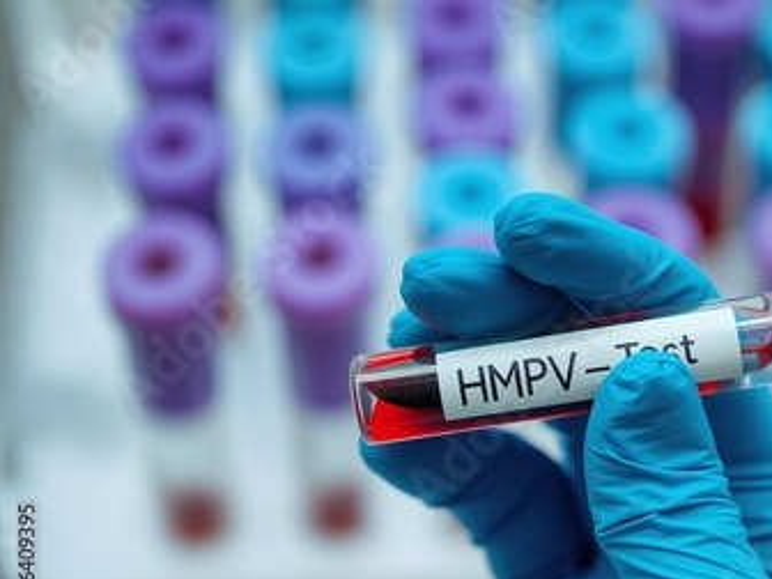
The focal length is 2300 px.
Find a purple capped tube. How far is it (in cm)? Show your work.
Position in the image: (175, 359)
Opposite edges: (161, 212), (194, 543)
Size in pixels = sqrt((194 - 161)**2 + (543 - 212)**2) = 333 px
Physical size ~ 7.0 cm
Distance from the camera = focal length * physical size / size in pixels = 2300 * 7.0 / 333 = 48.3 cm
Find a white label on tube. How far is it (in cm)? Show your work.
Position in the image: (580, 364)
Opposite edges: (439, 389), (736, 334)
Size in pixels = sqrt((736 - 439)**2 + (389 - 334)**2) = 302 px
Physical size ~ 4.7 cm
Distance from the camera = focal length * physical size / size in pixels = 2300 * 4.7 / 302 = 35.8 cm
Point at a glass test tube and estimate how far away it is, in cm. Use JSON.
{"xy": [600, 345], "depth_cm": 35.9}
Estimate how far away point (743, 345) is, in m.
0.363
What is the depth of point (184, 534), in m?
0.481
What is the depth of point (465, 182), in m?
0.499
